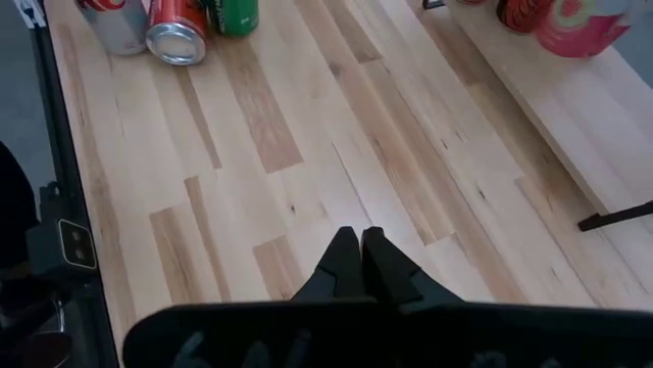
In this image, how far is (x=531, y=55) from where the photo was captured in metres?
0.450

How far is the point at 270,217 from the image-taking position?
362 mm

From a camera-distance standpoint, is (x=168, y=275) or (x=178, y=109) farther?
(x=178, y=109)

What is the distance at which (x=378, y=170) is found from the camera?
0.401 m

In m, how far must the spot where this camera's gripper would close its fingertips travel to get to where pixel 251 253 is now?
0.258

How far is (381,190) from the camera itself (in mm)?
391

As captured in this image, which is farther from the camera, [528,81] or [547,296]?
[528,81]

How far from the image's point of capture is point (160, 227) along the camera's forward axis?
34.3cm

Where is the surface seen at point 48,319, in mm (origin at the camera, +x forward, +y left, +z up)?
(925, 799, -380)

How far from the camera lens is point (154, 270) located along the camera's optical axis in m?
0.326

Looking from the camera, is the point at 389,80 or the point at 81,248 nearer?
the point at 81,248

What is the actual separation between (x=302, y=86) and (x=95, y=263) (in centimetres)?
30.4

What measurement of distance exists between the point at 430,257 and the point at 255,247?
0.191 metres

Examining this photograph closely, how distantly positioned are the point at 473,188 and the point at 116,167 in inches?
16.43

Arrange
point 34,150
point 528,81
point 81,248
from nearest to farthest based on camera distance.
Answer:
point 81,248 < point 528,81 < point 34,150

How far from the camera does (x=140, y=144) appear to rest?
0.376m

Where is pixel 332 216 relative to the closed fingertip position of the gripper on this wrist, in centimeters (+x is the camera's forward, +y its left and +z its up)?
(26.2, 0.8, -1.6)

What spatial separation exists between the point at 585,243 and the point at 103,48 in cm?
65.0

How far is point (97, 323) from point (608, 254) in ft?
1.845

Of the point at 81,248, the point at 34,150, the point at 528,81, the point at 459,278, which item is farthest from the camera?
the point at 34,150

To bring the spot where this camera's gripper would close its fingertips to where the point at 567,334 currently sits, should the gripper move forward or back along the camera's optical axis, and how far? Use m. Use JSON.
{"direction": "back", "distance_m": 0.072}

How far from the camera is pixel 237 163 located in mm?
382

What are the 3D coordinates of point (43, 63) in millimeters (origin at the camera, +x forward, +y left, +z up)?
(399, 350, 148)

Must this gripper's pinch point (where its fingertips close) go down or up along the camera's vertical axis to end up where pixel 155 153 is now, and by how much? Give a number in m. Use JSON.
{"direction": "up", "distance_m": 0.054}

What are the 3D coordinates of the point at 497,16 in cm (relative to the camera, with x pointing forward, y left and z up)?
(47.0, -24.1, 24.2)

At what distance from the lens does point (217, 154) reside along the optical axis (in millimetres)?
383

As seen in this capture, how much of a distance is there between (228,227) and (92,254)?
12.7 cm
